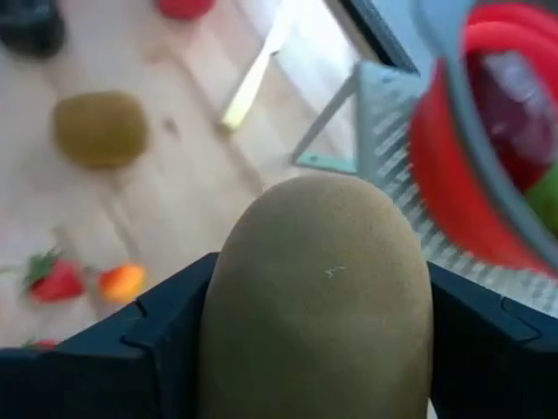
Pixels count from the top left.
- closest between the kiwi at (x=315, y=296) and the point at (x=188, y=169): kiwi at (x=315, y=296)
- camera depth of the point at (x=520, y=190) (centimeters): 20.5
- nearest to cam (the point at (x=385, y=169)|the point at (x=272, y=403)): point at (x=272, y=403)
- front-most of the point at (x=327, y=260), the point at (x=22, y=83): point at (x=327, y=260)
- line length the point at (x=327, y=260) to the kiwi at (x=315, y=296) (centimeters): 0.7
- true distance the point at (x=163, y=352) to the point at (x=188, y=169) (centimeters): 29.6
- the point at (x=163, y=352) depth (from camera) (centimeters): 6.3
